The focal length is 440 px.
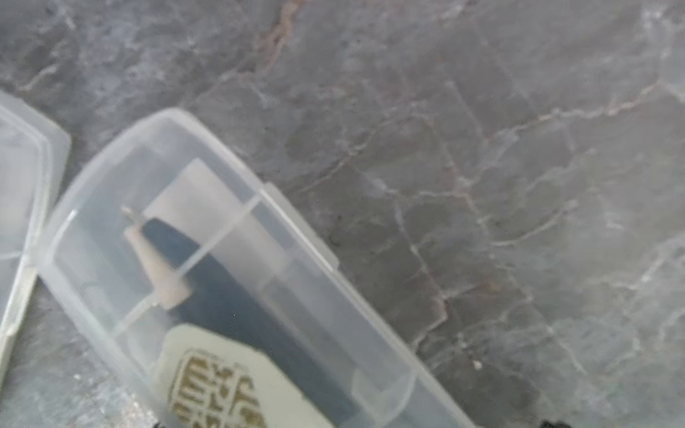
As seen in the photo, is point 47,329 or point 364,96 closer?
point 364,96

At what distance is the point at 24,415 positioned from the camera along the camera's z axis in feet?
0.367

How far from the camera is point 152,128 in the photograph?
8.9cm

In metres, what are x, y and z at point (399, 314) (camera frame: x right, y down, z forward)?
(0.013, 0.021, 0.096)

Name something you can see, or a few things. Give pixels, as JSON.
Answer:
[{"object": "cream-labelled case", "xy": [290, 385]}]

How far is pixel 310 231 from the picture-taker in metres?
0.092

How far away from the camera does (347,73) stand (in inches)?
3.27

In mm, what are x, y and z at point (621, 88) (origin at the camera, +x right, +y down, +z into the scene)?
(53, -22, 80)

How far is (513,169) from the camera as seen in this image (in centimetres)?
8.5

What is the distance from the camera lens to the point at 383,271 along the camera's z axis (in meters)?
0.094

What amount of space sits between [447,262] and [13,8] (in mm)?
97

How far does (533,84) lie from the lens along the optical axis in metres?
0.081

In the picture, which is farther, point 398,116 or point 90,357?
point 90,357

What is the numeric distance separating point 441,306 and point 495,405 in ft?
0.088

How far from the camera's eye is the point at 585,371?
96mm

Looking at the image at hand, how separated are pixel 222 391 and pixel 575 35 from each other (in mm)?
90

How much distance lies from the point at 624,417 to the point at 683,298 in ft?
0.096
